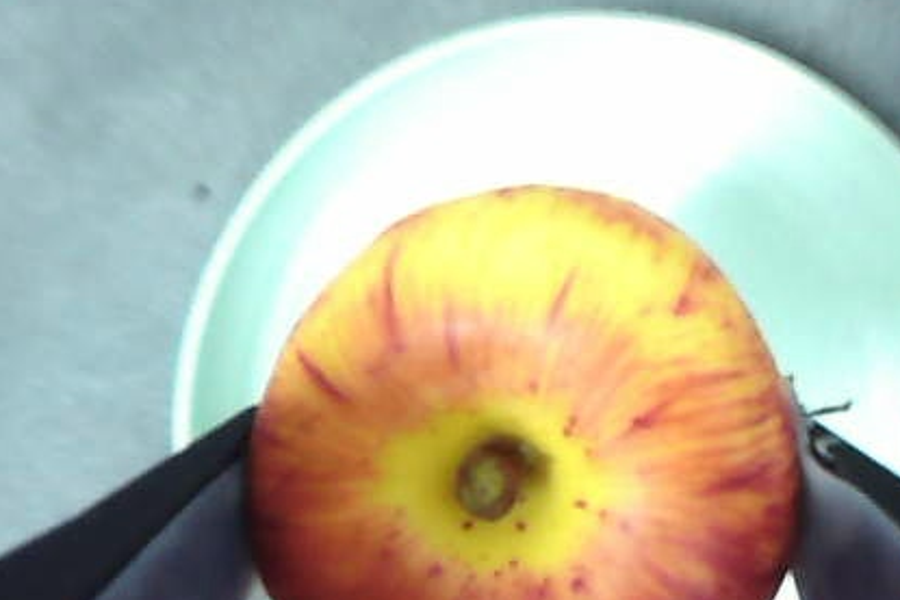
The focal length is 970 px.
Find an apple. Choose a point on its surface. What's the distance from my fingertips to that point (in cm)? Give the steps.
Where the fingertips would meet: at (528, 434), depth ≈ 13.4 cm
Apple: at (523, 471), depth ≈ 10.5 cm
Ahead = object depth - fingertip depth = 10.5 - 13.4 = -2.9 cm
Right of the fingertips ≈ 0.0 cm
Down from the fingertips ≈ -0.2 cm
Straight-line distance = sqrt(ahead^2 + right^2 + down^2) = sqrt((-2.9)^2 + 0.0^2 + (-0.2)^2) = 2.9 cm
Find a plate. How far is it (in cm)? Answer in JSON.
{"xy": [688, 120], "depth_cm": 24.9}
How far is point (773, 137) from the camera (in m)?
0.244
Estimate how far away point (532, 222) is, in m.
0.109
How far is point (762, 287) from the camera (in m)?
0.250
